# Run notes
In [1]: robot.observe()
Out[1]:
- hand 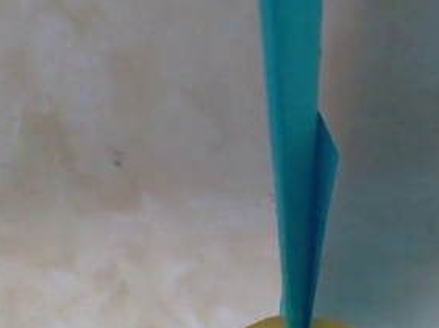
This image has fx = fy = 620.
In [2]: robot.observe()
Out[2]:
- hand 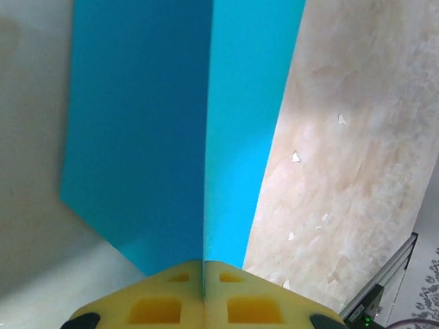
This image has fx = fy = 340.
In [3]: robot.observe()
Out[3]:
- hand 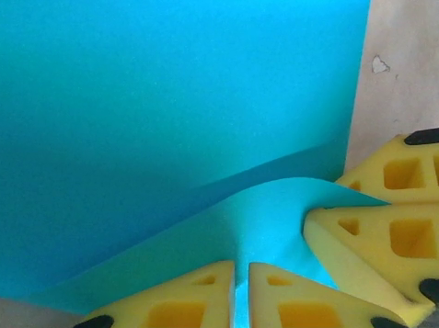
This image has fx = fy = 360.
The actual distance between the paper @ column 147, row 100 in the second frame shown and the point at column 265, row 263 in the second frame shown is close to 15.0 centimeters.
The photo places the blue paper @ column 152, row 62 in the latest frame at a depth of 6.5 centimeters.
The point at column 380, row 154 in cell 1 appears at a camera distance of 15.9 centimeters.
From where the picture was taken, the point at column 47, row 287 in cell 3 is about 6.6 centimeters away.
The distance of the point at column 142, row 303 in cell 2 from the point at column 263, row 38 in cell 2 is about 10.1 centimeters.
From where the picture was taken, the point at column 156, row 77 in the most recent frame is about 6.7 centimeters away.
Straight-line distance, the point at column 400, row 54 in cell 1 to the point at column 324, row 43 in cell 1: 2.2 centimeters.
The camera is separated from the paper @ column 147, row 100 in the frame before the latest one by 7.0 centimeters.
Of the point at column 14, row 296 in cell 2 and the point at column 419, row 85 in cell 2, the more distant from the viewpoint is the point at column 419, row 85 in cell 2.
